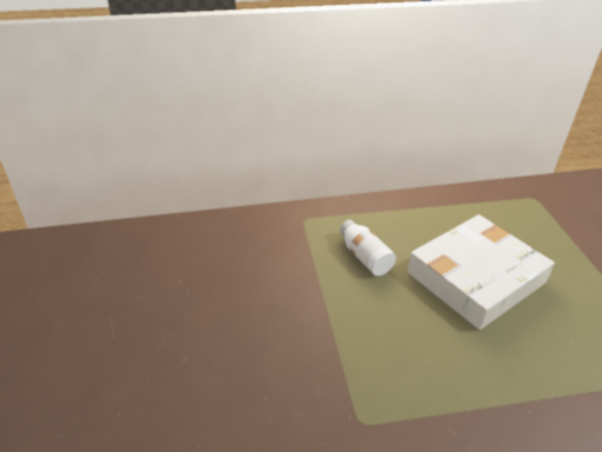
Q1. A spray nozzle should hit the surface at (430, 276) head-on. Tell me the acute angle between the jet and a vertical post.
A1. 89°.

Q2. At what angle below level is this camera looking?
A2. 40°.

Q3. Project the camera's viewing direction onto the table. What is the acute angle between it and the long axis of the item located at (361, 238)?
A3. 32°.

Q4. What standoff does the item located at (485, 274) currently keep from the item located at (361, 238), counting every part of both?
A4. 0.023 m.

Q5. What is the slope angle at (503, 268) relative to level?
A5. 0°.

